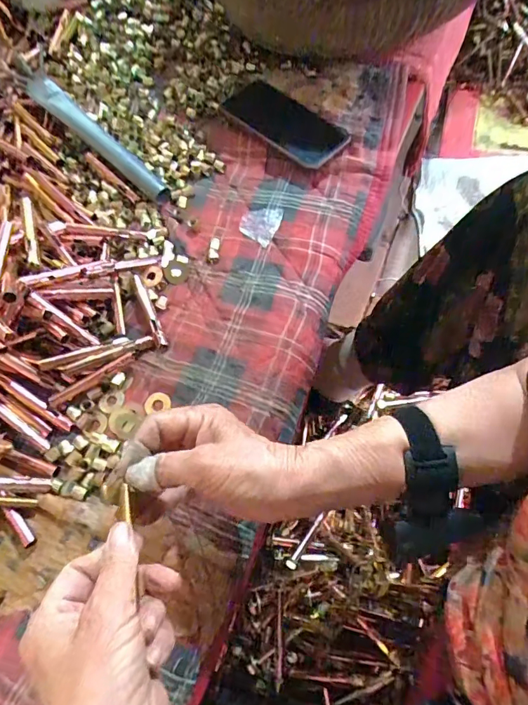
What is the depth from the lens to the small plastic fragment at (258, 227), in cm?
49.9
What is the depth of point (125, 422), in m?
0.41
